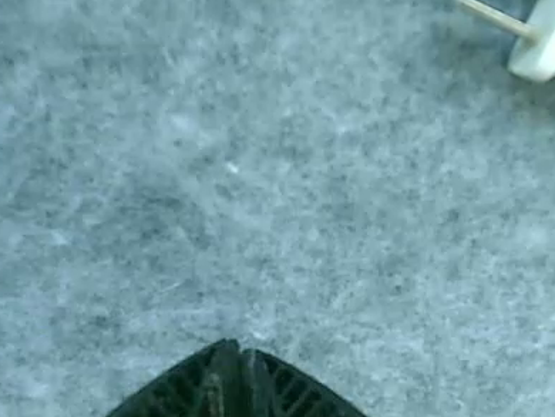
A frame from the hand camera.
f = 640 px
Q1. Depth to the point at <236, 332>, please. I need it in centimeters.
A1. ~12.6 cm

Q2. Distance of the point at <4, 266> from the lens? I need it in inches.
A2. ~4.9 in

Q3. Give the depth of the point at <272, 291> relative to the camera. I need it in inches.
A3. ~4.9 in

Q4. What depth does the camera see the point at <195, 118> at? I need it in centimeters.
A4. ~11.7 cm

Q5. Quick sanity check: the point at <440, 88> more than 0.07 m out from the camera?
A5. yes

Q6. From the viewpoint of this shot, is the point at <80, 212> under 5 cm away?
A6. no

